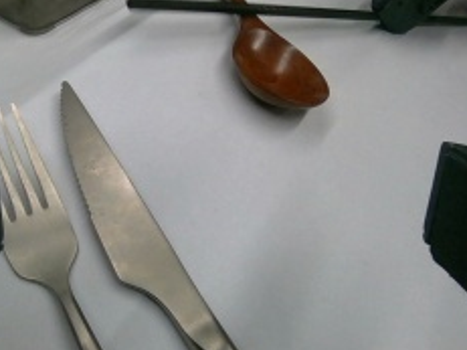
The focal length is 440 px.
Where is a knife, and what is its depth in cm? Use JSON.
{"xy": [140, 251], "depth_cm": 15.2}
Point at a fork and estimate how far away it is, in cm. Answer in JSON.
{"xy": [41, 245], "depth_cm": 15.2}
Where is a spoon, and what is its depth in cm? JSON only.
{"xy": [286, 81], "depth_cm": 20.4}
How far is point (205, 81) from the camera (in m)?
0.22
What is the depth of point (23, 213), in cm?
16.0
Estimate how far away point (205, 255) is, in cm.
15.7
